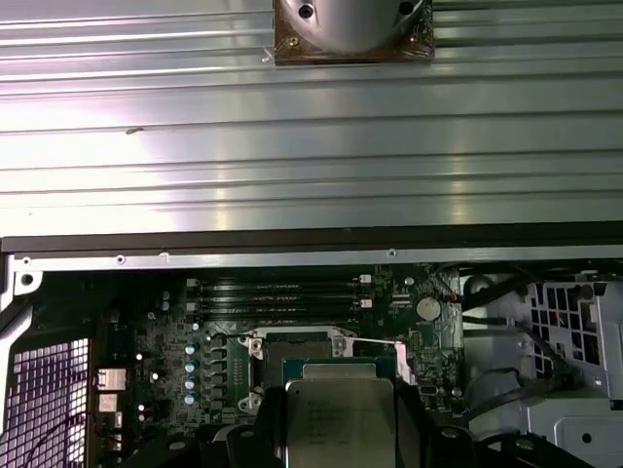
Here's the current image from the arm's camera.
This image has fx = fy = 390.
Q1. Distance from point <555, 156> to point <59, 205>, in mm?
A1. 500 millimetres.

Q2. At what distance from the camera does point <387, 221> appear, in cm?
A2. 37.8 centimetres.

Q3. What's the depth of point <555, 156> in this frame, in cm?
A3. 37.4 centimetres.

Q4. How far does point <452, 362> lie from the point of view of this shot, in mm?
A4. 328 millimetres.

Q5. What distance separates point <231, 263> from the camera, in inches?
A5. 7.7 inches.

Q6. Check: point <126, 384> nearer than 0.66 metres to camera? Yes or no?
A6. Yes.

